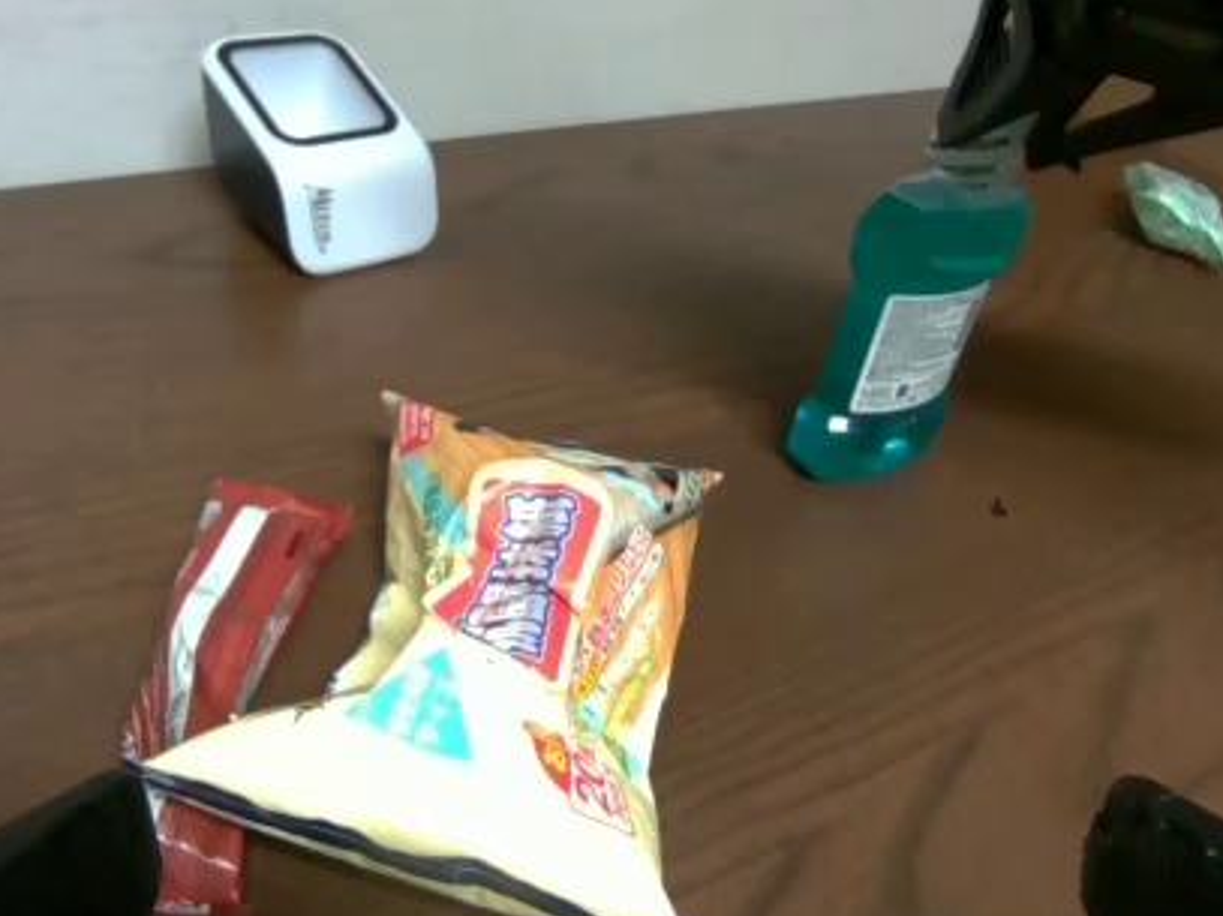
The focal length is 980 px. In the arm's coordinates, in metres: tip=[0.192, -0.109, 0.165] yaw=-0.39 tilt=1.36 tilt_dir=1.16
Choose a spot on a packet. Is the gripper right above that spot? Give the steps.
Packet: at (458, 773)
Spot straight below the gripper: below the image
Error right in the image: about -0.021 m
Error up in the image: about 0.091 m
Image right, in the arm's axes = (cos(yaw), sin(yaw)) = (cos(-0.39), sin(-0.39)) = (0.925, -0.380)
Image up, in the arm's axes = (-sin(yaw), cos(yaw)) = (0.380, 0.925)
Move = error right * image right + error up * image up = -0.021 * (0.925, -0.380) + 0.091 * (0.380, 0.925) = (0.015, 0.092) m
Target = tip + move = (0.192, -0.109) + (0.015, 0.092) = (0.207, -0.017) m
Length of the move = sqrt(0.015^2 + 0.092^2) = 0.093 m
Lined up (within 0.02 m)? 0.093 >= 0.02, so no
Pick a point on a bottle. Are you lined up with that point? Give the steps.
Bottle: at (939, 238)
Spot straight below the gripper: below the image
Error right in the image: about 0.126 m
Error up in the image: about 0.285 m
Image right, in the arm's axes = (cos(yaw), sin(yaw)) = (cos(-0.39), sin(-0.39)) = (0.925, -0.380)
Image up, in the arm's axes = (-sin(yaw), cos(yaw)) = (0.380, 0.925)
Move = error right * image right + error up * image up = 0.126 * (0.925, -0.380) + 0.285 * (0.380, 0.925) = (0.225, 0.216) m
Target = tip + move = (0.192, -0.109) + (0.225, 0.216) = (0.417, 0.107) m
Length of the move = sqrt(0.225^2 + 0.216^2) = 0.312 m
Lined up (within 0.02 m)? 0.312 >= 0.02, so no
